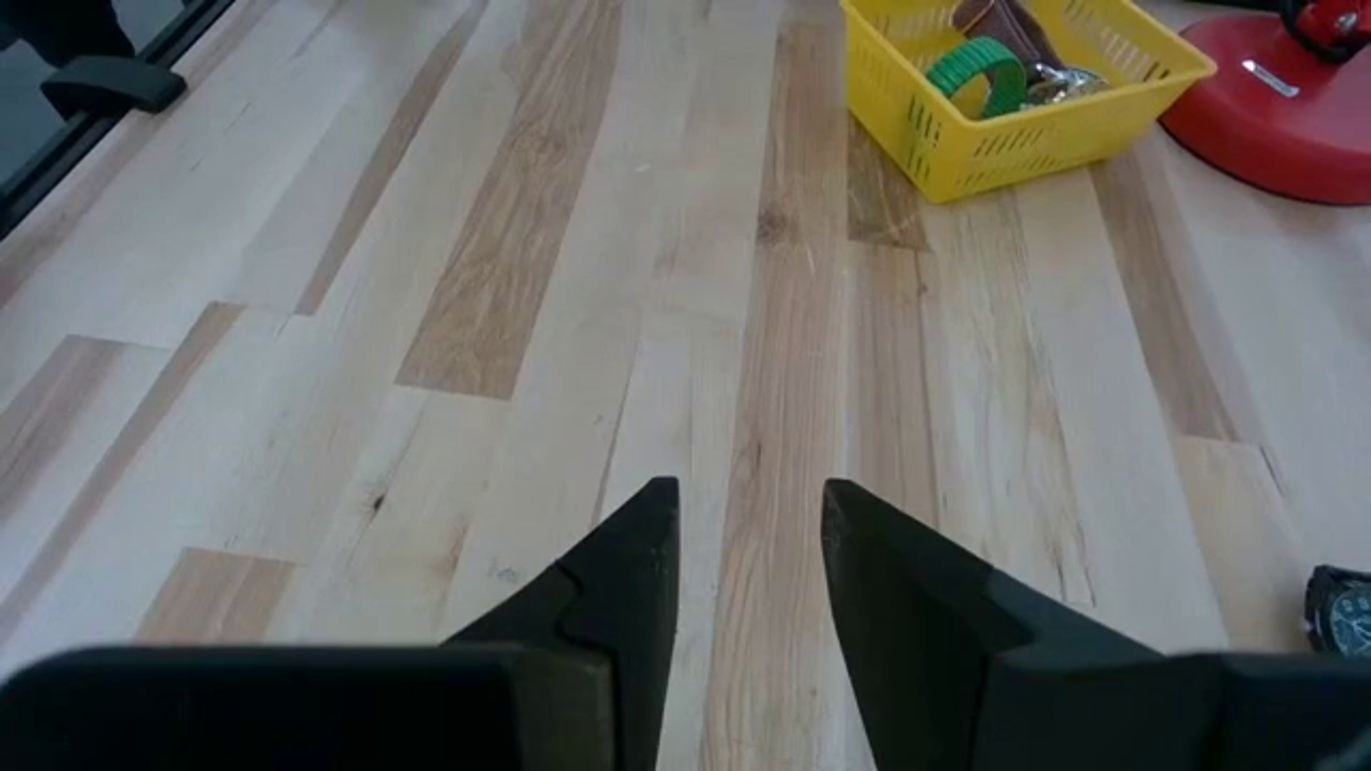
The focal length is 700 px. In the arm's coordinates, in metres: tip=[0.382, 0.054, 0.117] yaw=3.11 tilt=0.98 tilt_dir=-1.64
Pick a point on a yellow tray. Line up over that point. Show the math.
Yellow tray: pixel (965, 157)
Where the gripper would land: (690, 693)
Gap right in the picture ≈ 0.120 m
Gap up in the picture ≈ 0.220 m
Picture right, in the arm's axes = (cos(yaw), sin(yaw)) = (cos(3.11), sin(3.11)) = (-1.000, 0.032)
Picture up, in the arm's axes = (-sin(yaw), cos(yaw)) = (-0.032, -1.000)
Move = gap right × picture right + gap up × picture up = 0.120 × (-1.000, 0.032) + 0.220 × (-0.032, -1.000) = (-0.127, -0.216) m
Goal = tip + move = (0.382, 0.054) + (-0.127, -0.216) = (0.255, -0.162) m
Distance to move = √((-0.127)² + (-0.216)²) = 0.251 m
Lined up already (within 0.02 m)? 0.251 ≥ 0.02, so no
